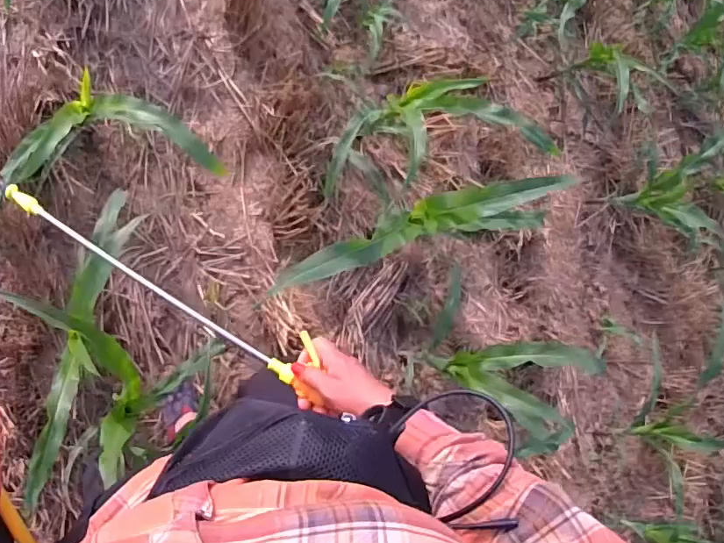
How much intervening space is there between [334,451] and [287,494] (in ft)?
0.206

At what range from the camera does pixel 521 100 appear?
155.2 centimetres

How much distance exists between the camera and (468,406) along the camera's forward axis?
1.295 meters

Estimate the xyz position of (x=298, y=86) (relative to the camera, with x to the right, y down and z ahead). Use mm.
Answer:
(-133, -414, 1158)

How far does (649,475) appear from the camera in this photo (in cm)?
165.4

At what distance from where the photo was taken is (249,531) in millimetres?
258

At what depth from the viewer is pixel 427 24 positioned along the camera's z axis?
4.406 ft

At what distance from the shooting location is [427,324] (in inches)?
53.18

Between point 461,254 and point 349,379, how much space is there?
2.837ft

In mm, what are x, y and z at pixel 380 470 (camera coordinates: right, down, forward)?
(21, 152, 399)

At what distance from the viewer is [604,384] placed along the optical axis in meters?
1.673

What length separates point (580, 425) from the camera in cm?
149.9

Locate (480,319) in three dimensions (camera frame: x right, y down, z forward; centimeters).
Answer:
(29.9, 12.1, 131.9)

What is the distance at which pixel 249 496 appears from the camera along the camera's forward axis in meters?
0.326
